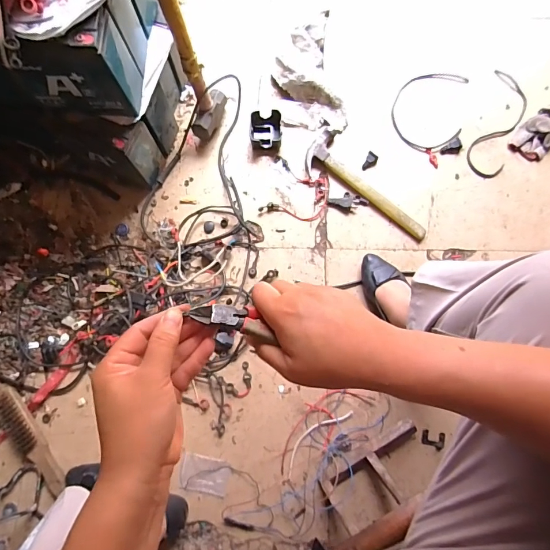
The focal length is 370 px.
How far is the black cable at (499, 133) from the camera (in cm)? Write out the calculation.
Endpoints: (514, 78), (480, 178)
Actual size ≈ 25.0 cm
Apparent size = √((514 − 480)² + (178 − 78)²) = 106 px
Depth = focal length × actual size / apparent size = 370 × 25.0 / 106 = 87.3 cm
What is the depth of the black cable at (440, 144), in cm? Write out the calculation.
Endpoints: (430, 73), (431, 151)
Actual size ≈ 18.8 cm
Apparent size = √((431 − 430)² + (151 − 73)²) = 78 px
Depth = focal length × actual size / apparent size = 370 × 18.8 / 78 = 89.2 cm
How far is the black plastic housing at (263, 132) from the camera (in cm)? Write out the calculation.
Endpoints: (272, 109), (272, 150)
Actual size ≈ 9.1 cm
Apparent size = 150 − 109 = 41 px
Depth = focal length × actual size / apparent size = 370 × 9.1 / 41 = 82.1 cm
